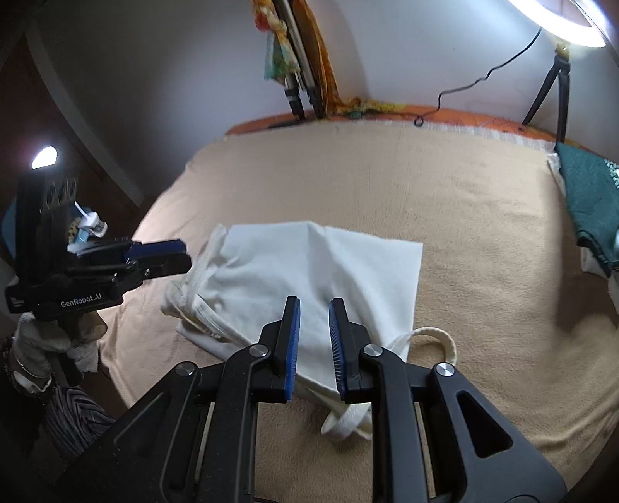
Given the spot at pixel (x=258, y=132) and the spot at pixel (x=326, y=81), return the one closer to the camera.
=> spot at pixel (x=326, y=81)
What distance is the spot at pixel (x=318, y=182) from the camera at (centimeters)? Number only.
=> 30.1
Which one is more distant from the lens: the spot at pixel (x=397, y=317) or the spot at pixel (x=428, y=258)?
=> spot at pixel (x=428, y=258)
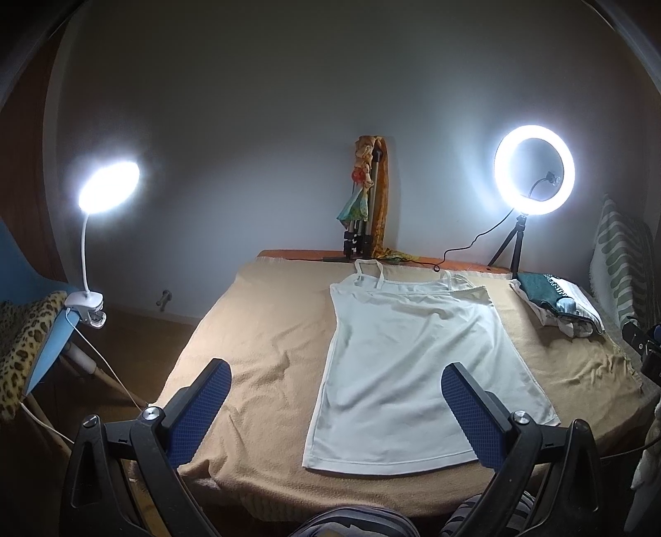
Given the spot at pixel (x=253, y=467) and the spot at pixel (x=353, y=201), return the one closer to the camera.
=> spot at pixel (x=253, y=467)
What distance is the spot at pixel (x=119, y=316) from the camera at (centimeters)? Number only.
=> 90.4
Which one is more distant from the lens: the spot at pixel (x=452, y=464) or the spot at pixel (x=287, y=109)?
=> spot at pixel (x=287, y=109)
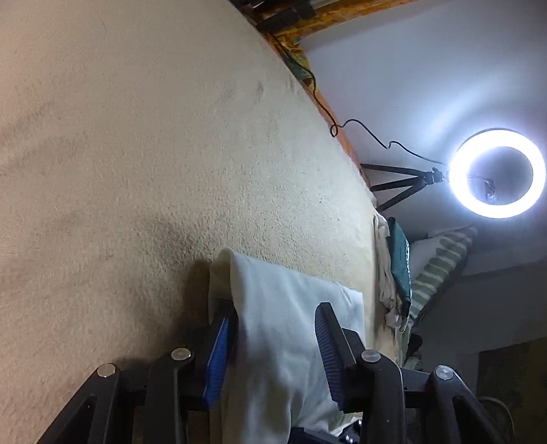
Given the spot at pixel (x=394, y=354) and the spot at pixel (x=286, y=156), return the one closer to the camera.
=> spot at pixel (x=286, y=156)
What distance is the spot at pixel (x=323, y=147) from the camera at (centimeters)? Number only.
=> 32.2
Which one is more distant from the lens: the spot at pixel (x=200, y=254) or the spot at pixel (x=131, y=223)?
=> spot at pixel (x=200, y=254)
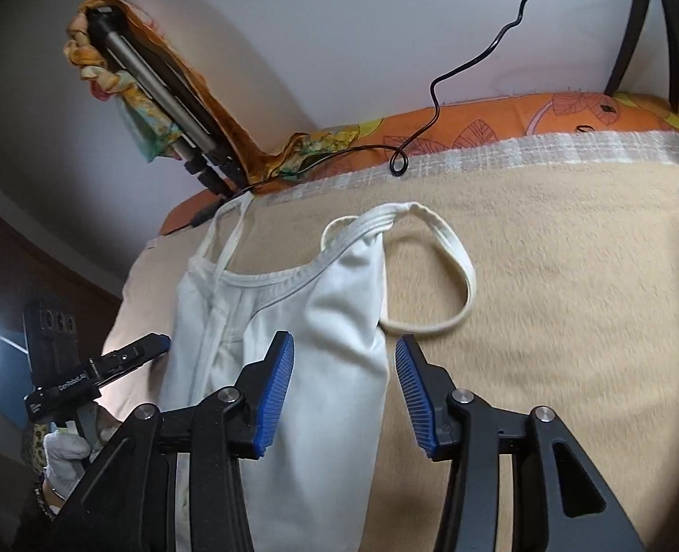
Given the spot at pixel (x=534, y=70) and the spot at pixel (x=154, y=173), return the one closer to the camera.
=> spot at pixel (x=534, y=70)
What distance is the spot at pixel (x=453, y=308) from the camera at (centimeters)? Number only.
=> 14.1
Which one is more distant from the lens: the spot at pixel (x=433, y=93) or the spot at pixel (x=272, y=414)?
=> spot at pixel (x=433, y=93)
